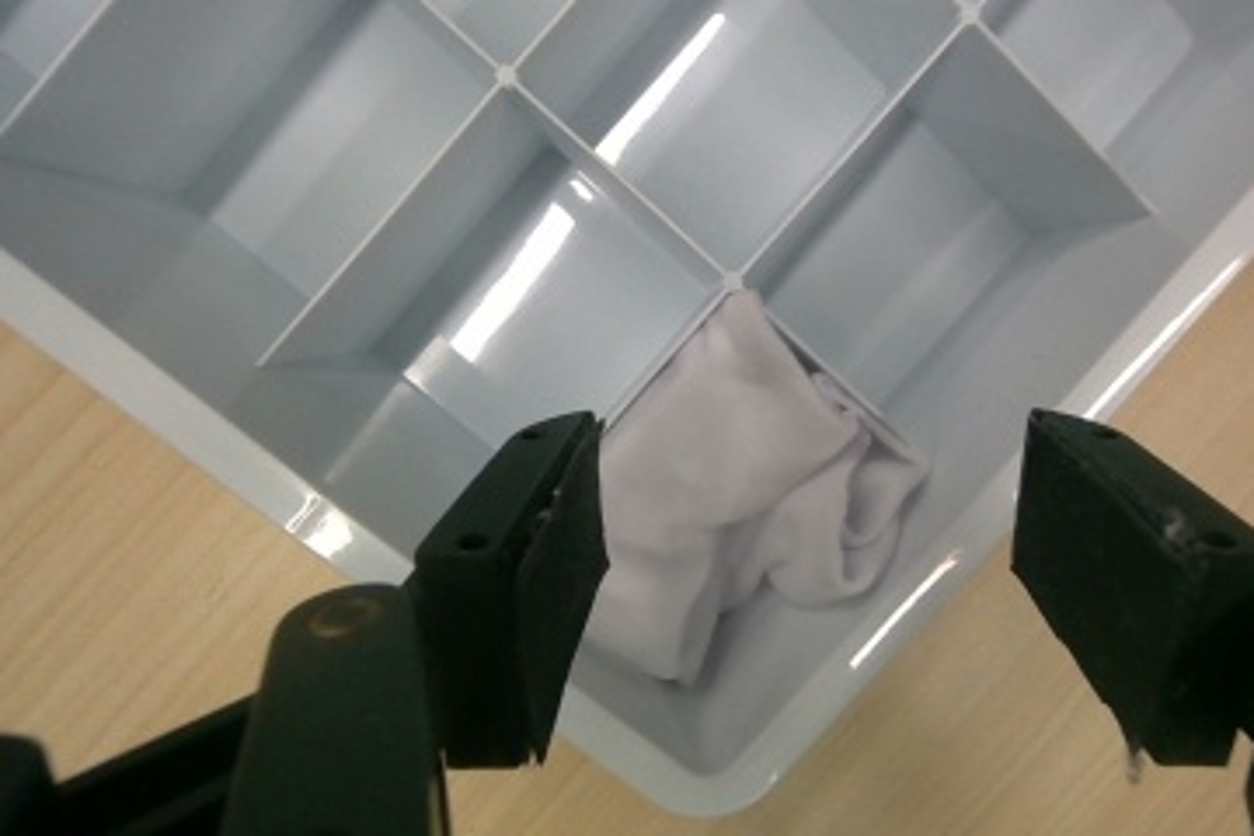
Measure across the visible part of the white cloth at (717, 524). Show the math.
True size ≈ 7.2 cm
Edge pixels: (599, 646), (844, 394)
Size in pixels = √((844 − 599)² + (646 − 394)²) = 351 px
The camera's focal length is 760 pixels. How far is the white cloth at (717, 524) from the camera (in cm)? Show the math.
Depth = focal length × true size ÷ size in pixels = 760 × 7.2 ÷ 351 = 15.6 cm
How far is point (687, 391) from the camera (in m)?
0.157
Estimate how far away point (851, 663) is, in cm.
13.9
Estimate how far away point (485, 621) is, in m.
0.068
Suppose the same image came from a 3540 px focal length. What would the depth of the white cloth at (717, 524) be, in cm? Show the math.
Depth = focal length × true size ÷ size in pixels = 3540 × 7.2 ÷ 351 = 72.6 cm
